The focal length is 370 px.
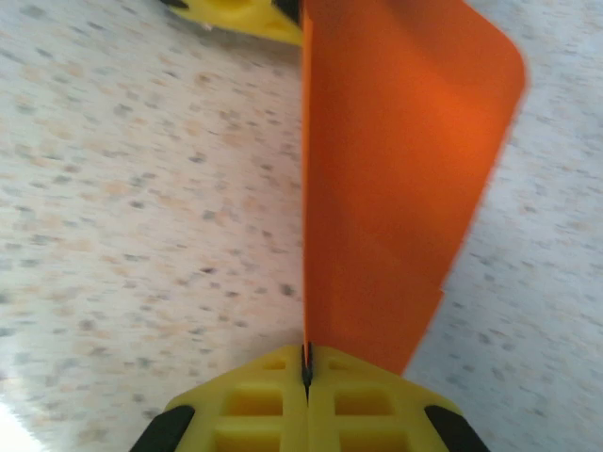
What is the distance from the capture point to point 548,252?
14.1 centimetres

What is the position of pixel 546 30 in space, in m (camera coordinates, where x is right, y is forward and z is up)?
(0.110, 0.165, 0.090)

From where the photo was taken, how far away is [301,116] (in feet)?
0.391

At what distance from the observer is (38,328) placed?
3.44 inches

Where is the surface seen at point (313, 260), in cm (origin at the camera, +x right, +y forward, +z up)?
(0.3, 10.9, -0.9)

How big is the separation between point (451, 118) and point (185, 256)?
0.343 feet

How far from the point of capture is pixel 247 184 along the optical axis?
0.110m

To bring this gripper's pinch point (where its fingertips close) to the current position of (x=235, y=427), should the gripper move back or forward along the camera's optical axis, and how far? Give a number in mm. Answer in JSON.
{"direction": "back", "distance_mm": 36}

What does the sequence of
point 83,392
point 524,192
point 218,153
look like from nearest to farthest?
point 83,392, point 218,153, point 524,192

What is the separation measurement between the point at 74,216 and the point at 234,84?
60 mm

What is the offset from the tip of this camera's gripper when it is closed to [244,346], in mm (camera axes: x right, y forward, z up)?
(-17, 8, 3)

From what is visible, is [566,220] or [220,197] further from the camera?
[566,220]

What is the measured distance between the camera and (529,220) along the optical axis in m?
0.141

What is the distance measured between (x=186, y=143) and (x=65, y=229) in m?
0.039

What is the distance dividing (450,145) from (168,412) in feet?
0.395

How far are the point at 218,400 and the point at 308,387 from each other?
0.054 feet

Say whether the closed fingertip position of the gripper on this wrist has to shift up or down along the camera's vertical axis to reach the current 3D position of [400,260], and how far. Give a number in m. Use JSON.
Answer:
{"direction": "up", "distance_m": 0.025}

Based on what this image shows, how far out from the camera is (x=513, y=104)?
14.8cm

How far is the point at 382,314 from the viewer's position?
0.113 meters

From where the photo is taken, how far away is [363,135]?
12.1 cm

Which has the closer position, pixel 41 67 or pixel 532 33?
pixel 41 67

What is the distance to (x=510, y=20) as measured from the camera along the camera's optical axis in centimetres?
15.9

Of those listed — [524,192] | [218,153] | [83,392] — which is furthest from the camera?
[524,192]

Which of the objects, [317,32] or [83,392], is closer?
[83,392]

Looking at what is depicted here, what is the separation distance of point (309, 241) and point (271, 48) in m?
0.065

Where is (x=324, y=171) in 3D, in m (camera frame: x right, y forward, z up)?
(0.007, 0.114, 0.018)

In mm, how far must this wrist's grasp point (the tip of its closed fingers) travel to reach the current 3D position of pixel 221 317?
27
